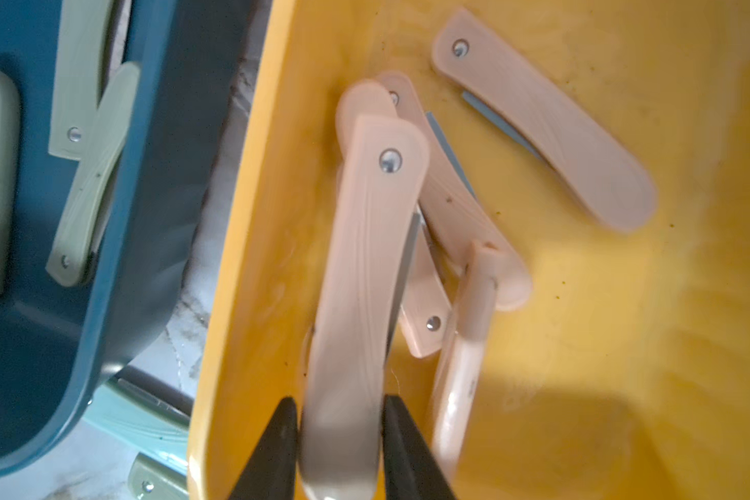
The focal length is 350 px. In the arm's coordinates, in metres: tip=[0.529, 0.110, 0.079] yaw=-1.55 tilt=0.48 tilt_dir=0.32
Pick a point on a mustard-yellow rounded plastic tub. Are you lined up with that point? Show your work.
Mustard-yellow rounded plastic tub: pixel (657, 409)
Where the gripper would land: (343, 416)
Error right in the image ≈ 0.109 m
Error up in the image ≈ -0.013 m (measured parallel to the ground, though from here the point appears above the landing spot)
Image right, in the arm's axes = (cos(yaw), sin(yaw)) = (cos(-1.55), sin(-1.55)) = (0.021, -1.000)
Image up, in the arm's axes = (-sin(yaw), cos(yaw)) = (1.000, 0.021)
Move = error right · image right + error up · image up = 0.109 · (0.021, -1.000) + (-0.013) · (1.000, 0.021) = (-0.011, -0.109) m
New position = tip + move = (0.529, 0.110) + (-0.011, -0.109) = (0.518, 0.001) m
Length of the move = √((-0.011)² + (-0.109)²) = 0.110 m
Lined up (within 0.02 m)? 0.110 ≥ 0.02, so no
